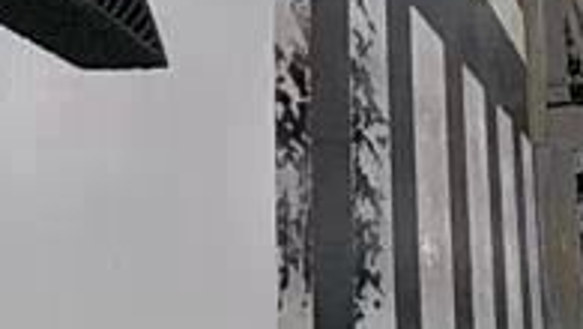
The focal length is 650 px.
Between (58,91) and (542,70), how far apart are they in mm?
6661

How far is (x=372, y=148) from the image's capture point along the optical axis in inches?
110.76

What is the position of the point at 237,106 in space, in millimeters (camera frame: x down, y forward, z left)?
(-55, 644, 48)

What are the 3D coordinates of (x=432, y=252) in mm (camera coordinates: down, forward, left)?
(459, 3306, -735)

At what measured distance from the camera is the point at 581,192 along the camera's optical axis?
8.61m

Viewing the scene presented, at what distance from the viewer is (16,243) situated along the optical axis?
1.397 feet

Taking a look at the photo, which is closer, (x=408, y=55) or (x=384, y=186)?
(x=384, y=186)

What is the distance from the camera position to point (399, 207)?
2.99m

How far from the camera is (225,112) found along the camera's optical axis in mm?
627

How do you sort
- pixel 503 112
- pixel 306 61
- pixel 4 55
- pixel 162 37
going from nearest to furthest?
pixel 4 55 → pixel 162 37 → pixel 306 61 → pixel 503 112

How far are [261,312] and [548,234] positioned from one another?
21.009 ft

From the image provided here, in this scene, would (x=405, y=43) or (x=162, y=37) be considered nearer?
(x=162, y=37)

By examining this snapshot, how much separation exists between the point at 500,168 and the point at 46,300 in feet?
15.74

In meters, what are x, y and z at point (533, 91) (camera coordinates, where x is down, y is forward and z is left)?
(-0.746, 6.316, -2.431)

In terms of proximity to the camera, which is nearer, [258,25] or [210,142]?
[210,142]

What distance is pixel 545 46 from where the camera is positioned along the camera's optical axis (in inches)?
281.63

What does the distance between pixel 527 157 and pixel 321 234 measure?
4.24m

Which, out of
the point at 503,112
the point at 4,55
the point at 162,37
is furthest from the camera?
the point at 503,112

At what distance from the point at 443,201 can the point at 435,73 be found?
74.1 centimetres

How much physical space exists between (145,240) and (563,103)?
6.60 metres

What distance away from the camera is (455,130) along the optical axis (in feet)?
12.96

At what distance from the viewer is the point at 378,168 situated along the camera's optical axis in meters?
2.83

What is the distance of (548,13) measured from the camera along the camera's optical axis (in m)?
7.46
